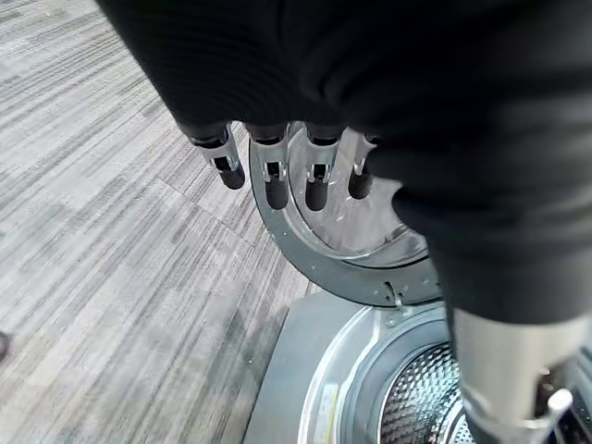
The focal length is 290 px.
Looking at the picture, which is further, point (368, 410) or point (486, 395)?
point (368, 410)

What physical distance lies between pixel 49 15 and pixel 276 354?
0.887 meters

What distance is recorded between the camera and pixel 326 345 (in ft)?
1.777

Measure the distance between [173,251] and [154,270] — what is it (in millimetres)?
57

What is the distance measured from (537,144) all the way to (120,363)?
601 mm

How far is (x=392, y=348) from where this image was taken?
477 mm

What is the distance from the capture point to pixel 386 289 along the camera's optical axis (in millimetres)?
468

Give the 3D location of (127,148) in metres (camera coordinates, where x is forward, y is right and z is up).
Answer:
(0.625, -0.377, 0.195)

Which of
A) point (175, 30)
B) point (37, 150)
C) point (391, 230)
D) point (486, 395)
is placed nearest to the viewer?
point (175, 30)

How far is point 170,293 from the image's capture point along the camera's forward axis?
574mm

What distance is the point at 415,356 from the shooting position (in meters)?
0.461

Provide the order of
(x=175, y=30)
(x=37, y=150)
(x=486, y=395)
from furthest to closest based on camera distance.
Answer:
(x=37, y=150) > (x=486, y=395) > (x=175, y=30)

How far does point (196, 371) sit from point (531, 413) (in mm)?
583

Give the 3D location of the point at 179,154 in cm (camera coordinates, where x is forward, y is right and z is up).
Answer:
(70.6, -29.8, 20.4)

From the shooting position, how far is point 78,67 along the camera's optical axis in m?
0.617

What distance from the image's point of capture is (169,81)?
6.9 centimetres

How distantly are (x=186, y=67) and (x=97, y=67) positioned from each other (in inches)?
31.58

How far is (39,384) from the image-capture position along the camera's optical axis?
1.357 feet

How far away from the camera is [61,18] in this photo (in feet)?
2.068

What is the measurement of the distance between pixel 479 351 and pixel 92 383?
0.569 meters

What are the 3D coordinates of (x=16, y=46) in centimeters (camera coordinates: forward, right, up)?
(54.7, -55.6, 37.4)

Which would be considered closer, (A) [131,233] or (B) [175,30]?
(B) [175,30]

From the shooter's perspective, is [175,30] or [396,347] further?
[396,347]
